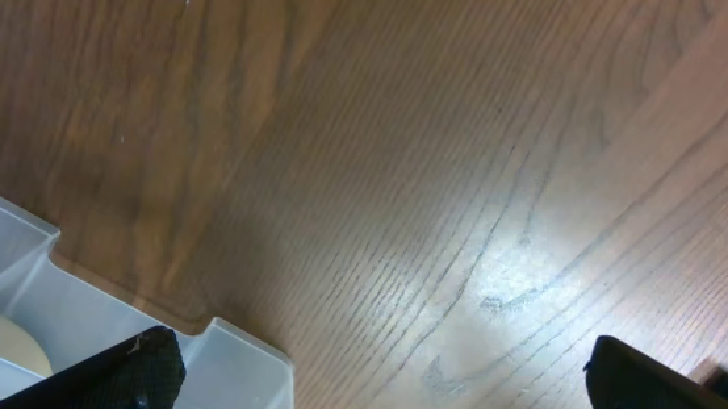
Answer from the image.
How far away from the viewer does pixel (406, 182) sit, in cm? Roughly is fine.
26 cm

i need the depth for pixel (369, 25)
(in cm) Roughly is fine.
23 cm

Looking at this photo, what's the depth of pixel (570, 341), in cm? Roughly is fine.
30 cm

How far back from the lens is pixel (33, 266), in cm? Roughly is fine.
26 cm

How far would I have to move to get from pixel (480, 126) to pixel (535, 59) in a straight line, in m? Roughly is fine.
0.05 m

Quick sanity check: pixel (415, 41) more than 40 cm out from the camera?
nope

